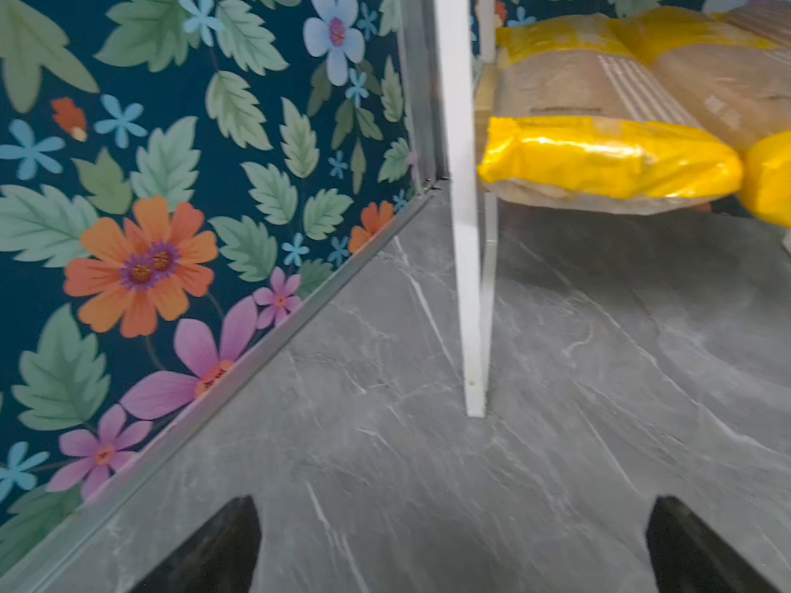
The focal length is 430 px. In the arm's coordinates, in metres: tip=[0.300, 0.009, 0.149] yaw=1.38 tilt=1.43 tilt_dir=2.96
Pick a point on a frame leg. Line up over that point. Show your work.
Frame leg: at (470, 289)
Going straight down, the gripper lands: below the picture
Error right in the picture ≈ 0.008 m
Error up in the picture ≈ 0.132 m
Picture right, in the arm's axes = (cos(yaw), sin(yaw)) = (cos(1.38), sin(1.38)) = (0.190, 0.982)
Picture up, in the arm's axes = (-sin(yaw), cos(yaw)) = (-0.982, 0.190)
Move = error right · picture right + error up · picture up = 0.008 · (0.190, 0.982) + 0.132 · (-0.982, 0.190) = (-0.128, 0.033) m
Goal = tip + move = (0.300, 0.009) + (-0.128, 0.033) = (0.172, 0.042) m
Distance to move = √((-0.128)² + 0.033²) = 0.132 m
Lined up already (within 0.02 m)? 0.132 ≥ 0.02, so no
